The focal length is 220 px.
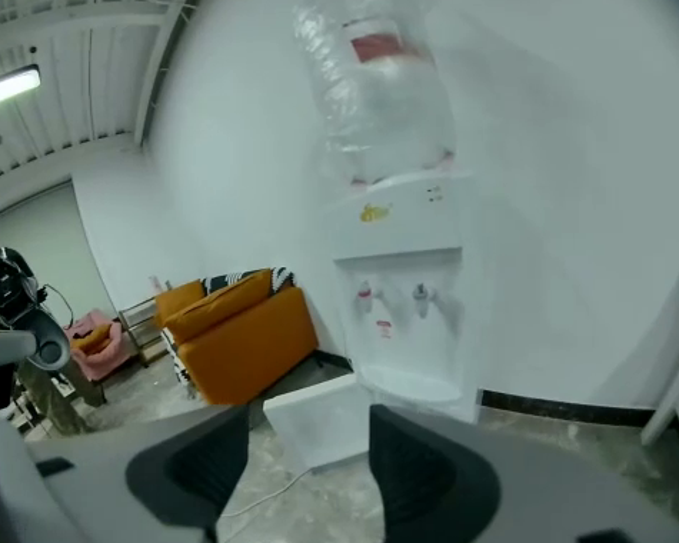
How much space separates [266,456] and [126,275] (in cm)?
270.7

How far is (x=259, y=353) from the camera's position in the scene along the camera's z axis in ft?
3.073

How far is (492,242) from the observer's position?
57.4cm

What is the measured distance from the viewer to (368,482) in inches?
21.12

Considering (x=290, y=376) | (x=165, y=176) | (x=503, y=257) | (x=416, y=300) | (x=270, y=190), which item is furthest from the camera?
(x=165, y=176)

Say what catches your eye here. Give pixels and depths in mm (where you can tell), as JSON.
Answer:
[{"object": "white box", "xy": [328, 415], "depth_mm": 563}, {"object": "orange sofa", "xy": [243, 337], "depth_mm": 883}, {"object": "white water dispenser", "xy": [402, 266]}]

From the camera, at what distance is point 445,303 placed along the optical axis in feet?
1.198

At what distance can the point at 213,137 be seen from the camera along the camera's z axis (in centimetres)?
117.3

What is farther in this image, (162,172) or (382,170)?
(162,172)

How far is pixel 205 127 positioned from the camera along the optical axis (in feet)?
3.930

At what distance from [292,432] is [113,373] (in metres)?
2.964

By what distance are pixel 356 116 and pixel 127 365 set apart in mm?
3198

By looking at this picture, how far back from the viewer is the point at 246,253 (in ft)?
4.548

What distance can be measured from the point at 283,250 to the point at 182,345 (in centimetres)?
69.5

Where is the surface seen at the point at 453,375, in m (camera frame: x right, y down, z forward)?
(0.235, 0.199, 0.385)

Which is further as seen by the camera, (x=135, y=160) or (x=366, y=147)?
(x=135, y=160)

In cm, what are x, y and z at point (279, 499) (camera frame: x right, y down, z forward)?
(-18.3, 80.5, 49.6)

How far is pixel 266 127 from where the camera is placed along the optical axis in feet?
3.015
